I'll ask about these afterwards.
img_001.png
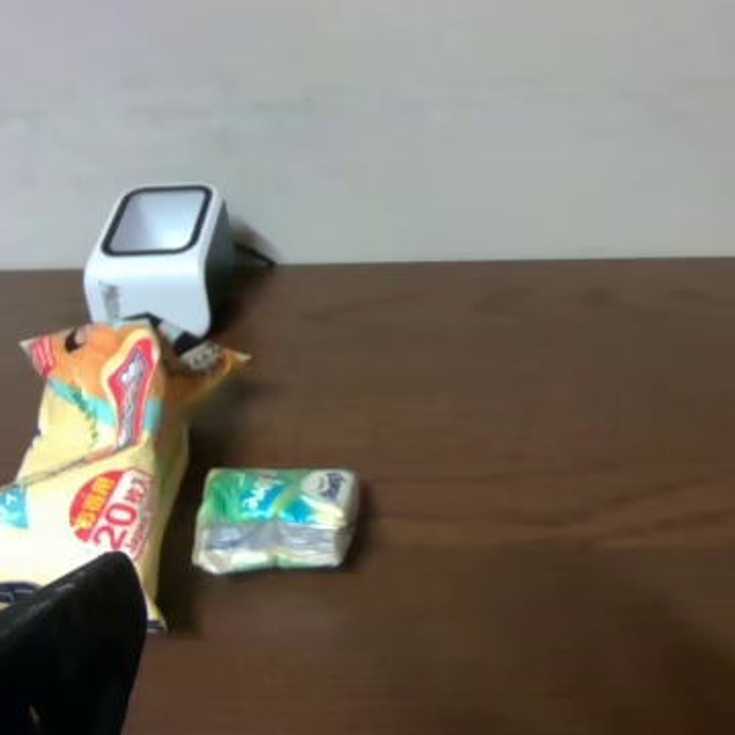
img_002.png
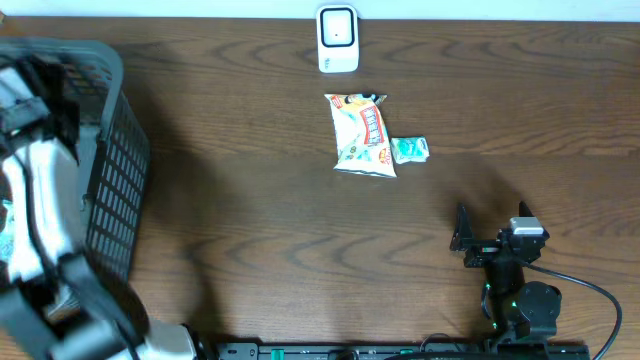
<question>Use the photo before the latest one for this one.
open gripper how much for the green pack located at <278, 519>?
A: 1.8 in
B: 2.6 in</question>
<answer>A: 1.8 in</answer>
